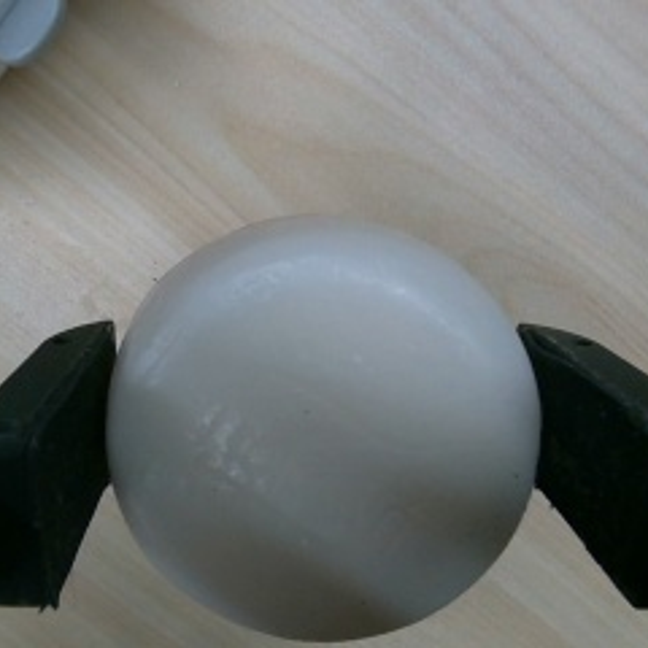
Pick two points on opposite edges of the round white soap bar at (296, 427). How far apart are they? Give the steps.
Real size ≈ 6.1 cm
Opposite edges: (109, 427), (538, 427)
Size in the image = 538 − 109 = 429 px
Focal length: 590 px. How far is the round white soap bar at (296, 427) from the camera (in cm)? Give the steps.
Depth = focal length × real size ÷ size in the image = 590 × 6.1 ÷ 429 = 8.4 cm
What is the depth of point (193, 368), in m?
0.08
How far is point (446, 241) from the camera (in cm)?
15.9
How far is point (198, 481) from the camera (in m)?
0.08
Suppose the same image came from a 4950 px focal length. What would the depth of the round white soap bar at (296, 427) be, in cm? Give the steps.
Depth = focal length × real size ÷ size in the image = 4950 × 6.1 ÷ 429 = 70.4 cm
